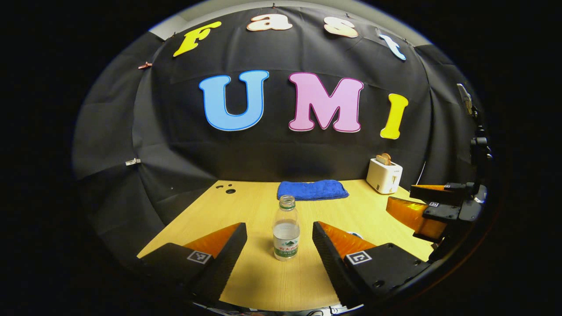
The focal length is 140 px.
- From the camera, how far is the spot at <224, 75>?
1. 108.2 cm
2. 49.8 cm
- 2
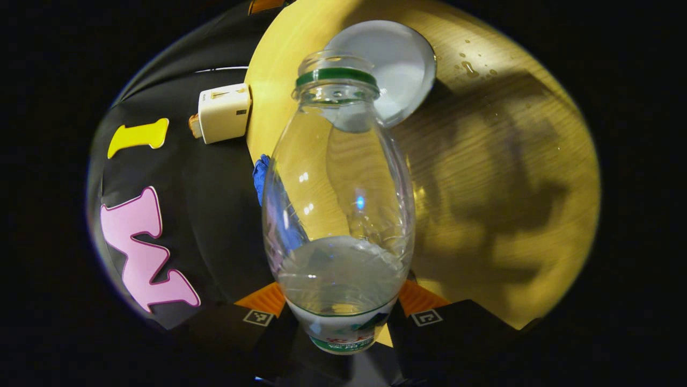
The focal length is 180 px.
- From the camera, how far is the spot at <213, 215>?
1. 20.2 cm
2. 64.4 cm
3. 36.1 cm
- 3
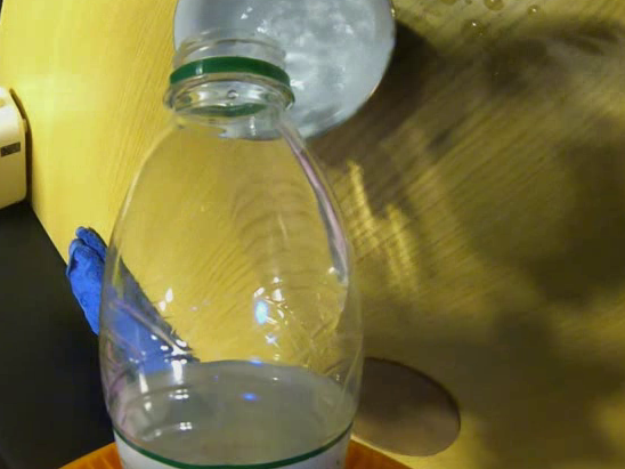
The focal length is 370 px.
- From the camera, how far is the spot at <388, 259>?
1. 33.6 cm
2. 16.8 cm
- 2
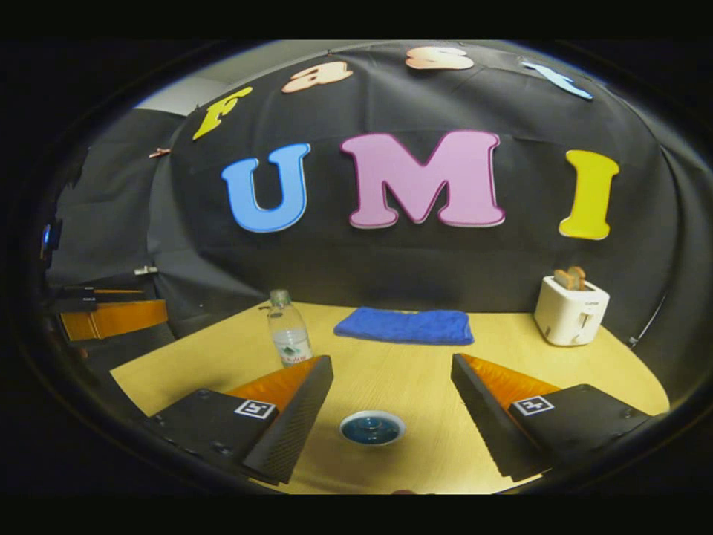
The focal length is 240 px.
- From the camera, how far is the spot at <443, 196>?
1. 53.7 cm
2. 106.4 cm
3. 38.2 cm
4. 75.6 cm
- 1
